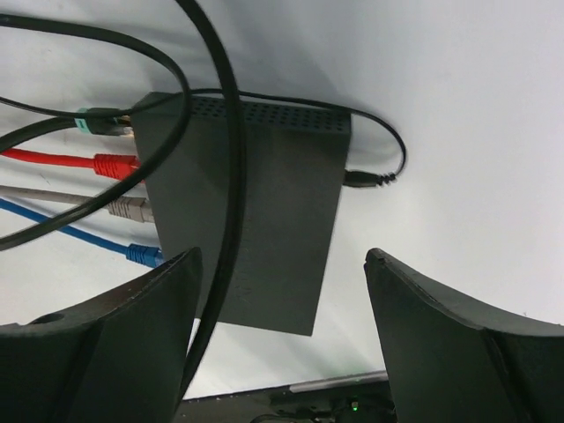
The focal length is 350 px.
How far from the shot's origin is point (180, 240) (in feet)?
0.67

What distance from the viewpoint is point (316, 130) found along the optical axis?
151mm

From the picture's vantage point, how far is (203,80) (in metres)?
0.17

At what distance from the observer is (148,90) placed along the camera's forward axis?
0.18m

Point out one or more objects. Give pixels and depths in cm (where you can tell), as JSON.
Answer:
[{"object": "ports", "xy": [145, 189]}, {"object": "flat black box", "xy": [265, 212], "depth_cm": 18.5}, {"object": "tabletop", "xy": [458, 132], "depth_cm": 17.2}]

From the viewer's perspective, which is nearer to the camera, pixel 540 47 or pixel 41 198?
pixel 540 47

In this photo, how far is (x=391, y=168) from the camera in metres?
0.19

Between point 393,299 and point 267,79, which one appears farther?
point 267,79

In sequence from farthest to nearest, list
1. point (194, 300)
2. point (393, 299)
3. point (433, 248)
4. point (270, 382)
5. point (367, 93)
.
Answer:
point (270, 382) → point (433, 248) → point (367, 93) → point (194, 300) → point (393, 299)

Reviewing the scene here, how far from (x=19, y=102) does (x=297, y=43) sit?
0.16m

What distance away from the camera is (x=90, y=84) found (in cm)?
18.1

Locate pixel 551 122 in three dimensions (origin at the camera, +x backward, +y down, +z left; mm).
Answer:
(-162, -42, -129)

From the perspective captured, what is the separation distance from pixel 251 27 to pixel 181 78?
3.9 cm

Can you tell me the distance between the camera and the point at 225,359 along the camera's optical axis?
13.56 inches

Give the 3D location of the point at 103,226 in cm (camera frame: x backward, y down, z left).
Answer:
(-24.9, 1.1, 13.1)

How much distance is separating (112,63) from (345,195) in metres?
0.14

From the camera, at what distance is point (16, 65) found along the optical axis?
180 millimetres

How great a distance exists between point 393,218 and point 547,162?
0.273ft
